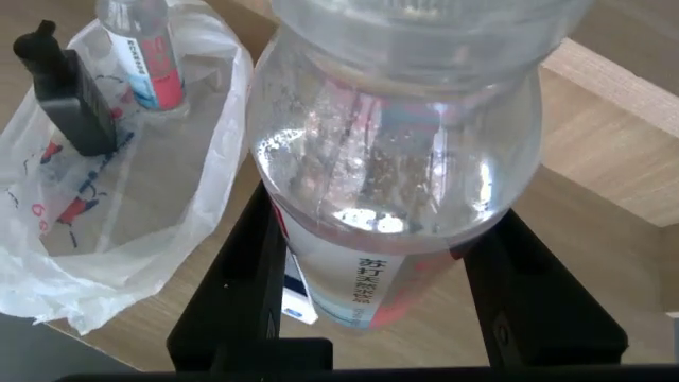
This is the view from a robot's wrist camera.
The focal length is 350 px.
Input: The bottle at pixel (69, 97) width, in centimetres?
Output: It measures about 5.4 cm.
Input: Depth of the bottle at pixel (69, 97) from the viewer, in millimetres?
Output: About 312 mm.
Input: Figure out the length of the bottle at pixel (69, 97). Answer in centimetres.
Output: That's around 13.2 cm.
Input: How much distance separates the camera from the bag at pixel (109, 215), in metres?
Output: Depth: 0.369 m.
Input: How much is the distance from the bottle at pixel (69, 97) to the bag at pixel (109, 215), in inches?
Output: roughly 5.0 in
